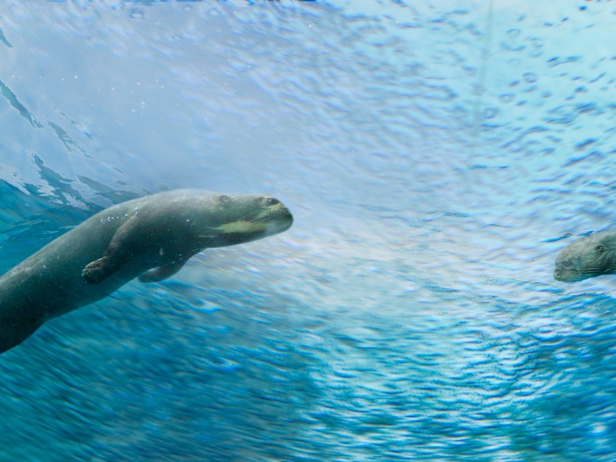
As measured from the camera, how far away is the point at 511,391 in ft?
41.3

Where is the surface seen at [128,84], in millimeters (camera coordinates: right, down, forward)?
(-1367, -1190, 6824)

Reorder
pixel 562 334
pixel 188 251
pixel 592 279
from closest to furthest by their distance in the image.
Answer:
pixel 188 251 < pixel 592 279 < pixel 562 334

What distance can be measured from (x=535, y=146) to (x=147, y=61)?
10.5 ft

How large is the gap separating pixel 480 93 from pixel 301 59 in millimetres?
1420

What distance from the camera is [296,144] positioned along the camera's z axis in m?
7.10

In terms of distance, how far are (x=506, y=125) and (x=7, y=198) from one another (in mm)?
5671

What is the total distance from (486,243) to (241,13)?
355 centimetres

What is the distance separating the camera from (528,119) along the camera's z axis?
617 cm

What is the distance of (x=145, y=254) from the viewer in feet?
18.1

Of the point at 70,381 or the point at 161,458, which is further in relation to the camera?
the point at 161,458

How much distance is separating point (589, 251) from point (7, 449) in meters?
21.0

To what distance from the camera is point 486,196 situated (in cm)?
720

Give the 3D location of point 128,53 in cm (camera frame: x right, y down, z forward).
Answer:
(-130, -137, 649)

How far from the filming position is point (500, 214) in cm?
743

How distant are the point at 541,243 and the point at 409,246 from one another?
1.45m

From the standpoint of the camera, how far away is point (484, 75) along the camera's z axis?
5.84m

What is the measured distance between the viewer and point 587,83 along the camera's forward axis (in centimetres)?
573

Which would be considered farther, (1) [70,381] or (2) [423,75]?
(1) [70,381]

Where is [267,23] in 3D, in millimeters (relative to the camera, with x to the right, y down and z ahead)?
(-240, -1530, 5944)

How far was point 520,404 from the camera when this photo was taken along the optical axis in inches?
514

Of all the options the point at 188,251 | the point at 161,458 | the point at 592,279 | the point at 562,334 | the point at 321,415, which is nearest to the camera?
the point at 188,251

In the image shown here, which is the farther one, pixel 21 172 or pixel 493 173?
pixel 21 172
